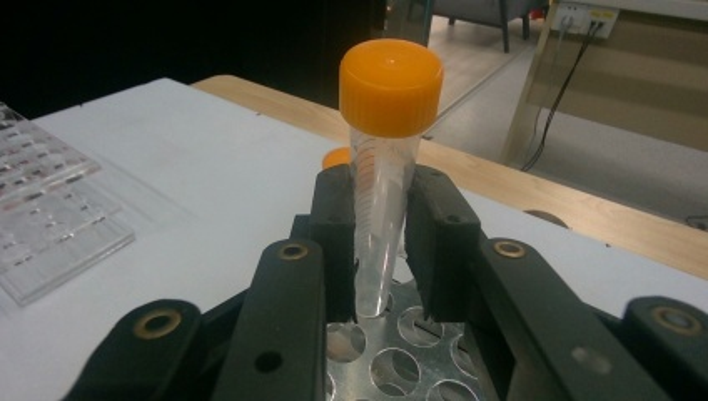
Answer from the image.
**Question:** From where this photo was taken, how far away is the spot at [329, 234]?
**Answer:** 0.074 meters.

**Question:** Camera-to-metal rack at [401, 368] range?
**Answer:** 0.139 meters.

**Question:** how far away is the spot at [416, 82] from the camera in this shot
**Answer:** 0.063 meters.

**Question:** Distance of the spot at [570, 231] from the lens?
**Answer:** 0.311 meters.

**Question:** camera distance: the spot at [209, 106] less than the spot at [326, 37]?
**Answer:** Yes.

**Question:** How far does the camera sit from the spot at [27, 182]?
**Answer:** 0.228 meters.

